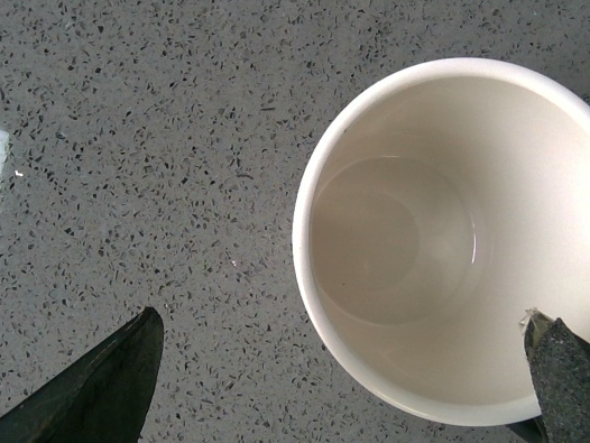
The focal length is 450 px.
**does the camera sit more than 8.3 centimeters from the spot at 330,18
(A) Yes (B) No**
(A)

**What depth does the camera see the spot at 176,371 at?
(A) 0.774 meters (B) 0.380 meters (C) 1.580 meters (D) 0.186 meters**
(D)

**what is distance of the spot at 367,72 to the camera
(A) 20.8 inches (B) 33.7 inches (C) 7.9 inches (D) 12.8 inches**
(C)

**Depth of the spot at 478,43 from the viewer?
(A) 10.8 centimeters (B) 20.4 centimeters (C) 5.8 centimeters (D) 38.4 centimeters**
(B)

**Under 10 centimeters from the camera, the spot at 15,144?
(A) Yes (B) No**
(B)

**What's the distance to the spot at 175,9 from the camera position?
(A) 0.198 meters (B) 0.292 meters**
(A)

